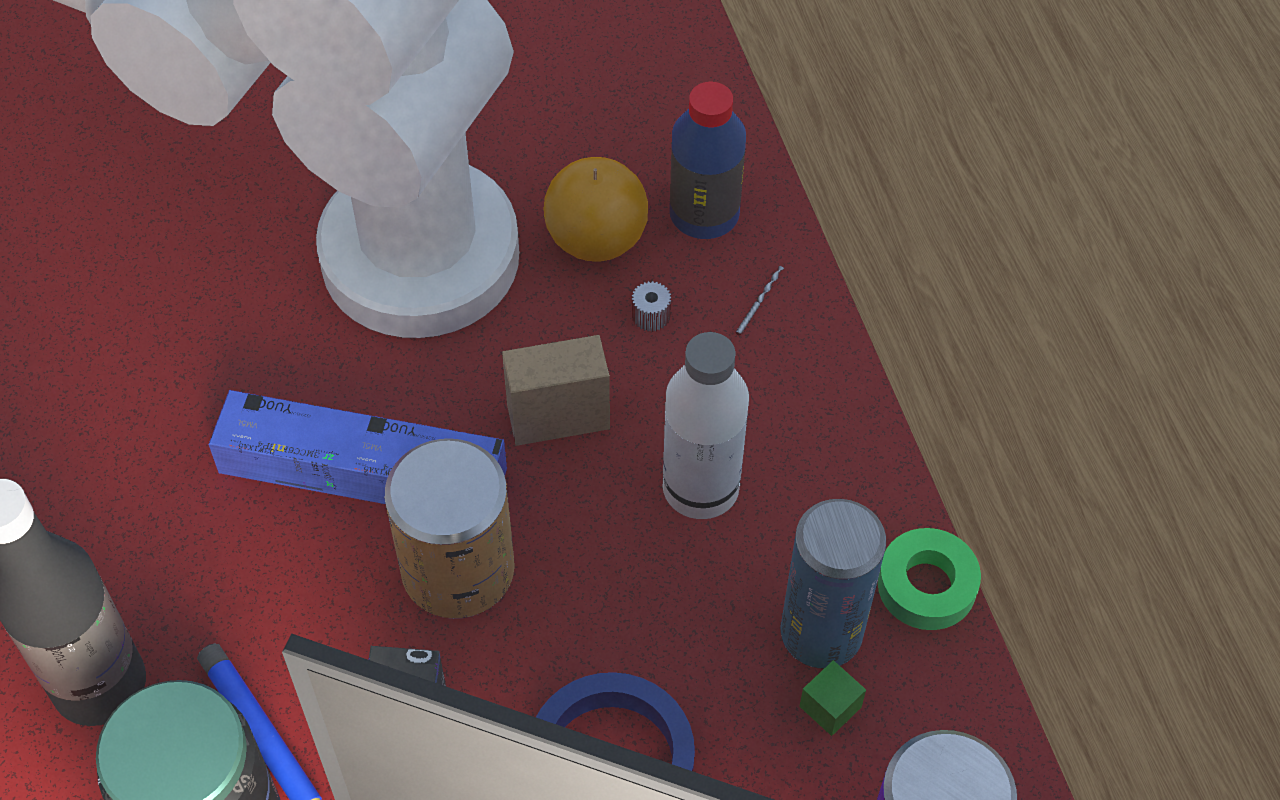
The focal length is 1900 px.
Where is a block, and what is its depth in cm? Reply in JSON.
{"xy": [832, 698], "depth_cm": 116.8}
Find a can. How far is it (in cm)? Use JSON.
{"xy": [831, 582], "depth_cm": 110.3}
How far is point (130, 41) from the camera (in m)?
1.265
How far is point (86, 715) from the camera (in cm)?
117.0
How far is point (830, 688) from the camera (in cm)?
117.2
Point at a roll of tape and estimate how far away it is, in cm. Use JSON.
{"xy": [938, 555], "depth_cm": 123.7}
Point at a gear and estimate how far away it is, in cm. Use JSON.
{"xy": [651, 306], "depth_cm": 133.0}
